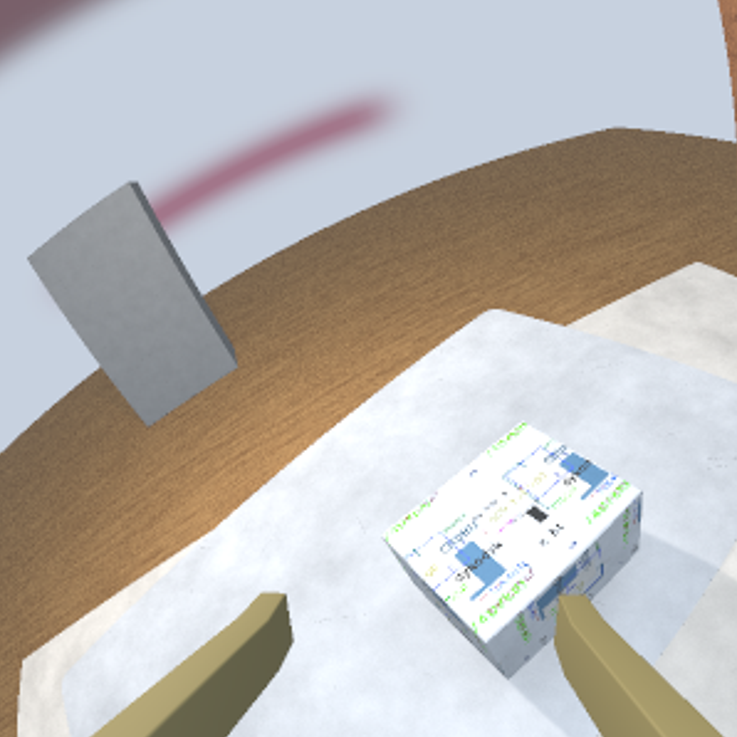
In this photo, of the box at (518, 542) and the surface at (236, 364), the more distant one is the surface at (236, 364).
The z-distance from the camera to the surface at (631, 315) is 16.6 inches.
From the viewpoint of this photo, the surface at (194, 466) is 77.2 inches away.
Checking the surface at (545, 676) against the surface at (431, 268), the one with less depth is the surface at (545, 676).
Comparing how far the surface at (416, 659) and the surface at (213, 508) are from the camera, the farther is the surface at (213, 508).
